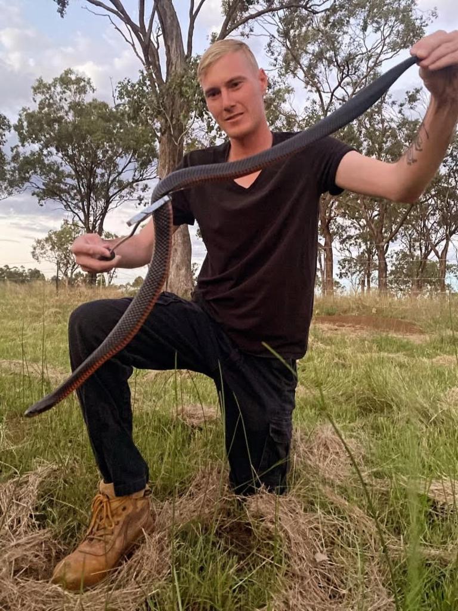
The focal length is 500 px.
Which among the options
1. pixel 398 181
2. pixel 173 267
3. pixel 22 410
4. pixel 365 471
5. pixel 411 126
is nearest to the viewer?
pixel 398 181

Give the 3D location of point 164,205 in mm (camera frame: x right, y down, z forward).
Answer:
(-197, -305, 1520)

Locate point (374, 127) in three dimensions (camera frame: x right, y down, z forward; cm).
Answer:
(650, -797, 2233)

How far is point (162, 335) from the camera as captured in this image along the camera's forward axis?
7.11 ft

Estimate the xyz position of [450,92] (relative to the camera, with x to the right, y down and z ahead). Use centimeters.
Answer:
(72, -70, 163)

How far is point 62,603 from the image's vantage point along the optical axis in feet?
4.93

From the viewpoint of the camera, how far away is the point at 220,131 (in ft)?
44.7

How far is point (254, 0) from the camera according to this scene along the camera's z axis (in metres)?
14.6

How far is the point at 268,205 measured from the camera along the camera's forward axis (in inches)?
89.1

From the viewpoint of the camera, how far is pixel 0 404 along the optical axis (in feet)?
10.1

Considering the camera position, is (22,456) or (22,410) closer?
(22,456)

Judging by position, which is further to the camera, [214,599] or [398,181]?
[398,181]

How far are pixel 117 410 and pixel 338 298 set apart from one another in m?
11.1

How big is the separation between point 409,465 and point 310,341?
5.78 metres

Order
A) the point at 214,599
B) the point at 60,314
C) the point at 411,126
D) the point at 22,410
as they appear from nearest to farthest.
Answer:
the point at 214,599
the point at 22,410
the point at 60,314
the point at 411,126

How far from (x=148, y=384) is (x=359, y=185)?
2523mm

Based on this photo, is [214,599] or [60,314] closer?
[214,599]

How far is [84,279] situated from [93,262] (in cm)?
1364

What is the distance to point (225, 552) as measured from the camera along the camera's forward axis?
170cm

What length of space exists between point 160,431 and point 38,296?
11416 millimetres

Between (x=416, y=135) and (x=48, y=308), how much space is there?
32.7 ft

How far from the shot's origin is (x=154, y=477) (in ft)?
7.35

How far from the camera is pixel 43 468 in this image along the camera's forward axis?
7.13ft
